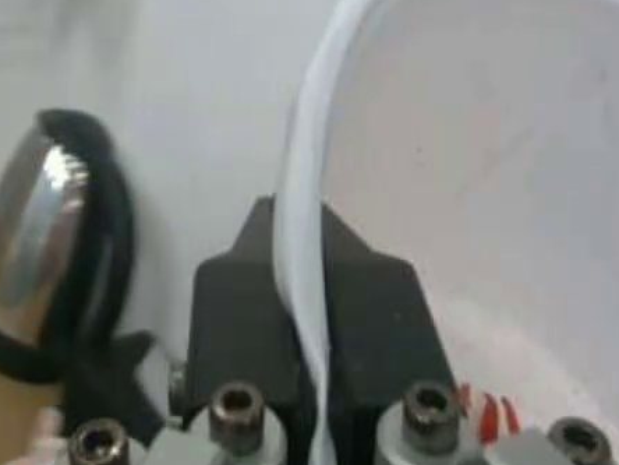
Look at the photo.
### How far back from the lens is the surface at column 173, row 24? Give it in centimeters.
The surface at column 173, row 24 sits 82.6 centimeters from the camera.

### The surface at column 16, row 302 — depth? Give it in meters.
From the lens, the surface at column 16, row 302 is about 0.762 meters away.

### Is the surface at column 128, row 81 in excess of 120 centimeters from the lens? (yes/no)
no

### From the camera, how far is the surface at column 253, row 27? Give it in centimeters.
In this image, the depth of the surface at column 253, row 27 is roughly 77.5 centimeters.

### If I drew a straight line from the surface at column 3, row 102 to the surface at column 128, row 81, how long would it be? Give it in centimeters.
From the surface at column 3, row 102 to the surface at column 128, row 81 it is 25.1 centimeters.

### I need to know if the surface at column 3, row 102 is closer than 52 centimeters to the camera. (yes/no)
no

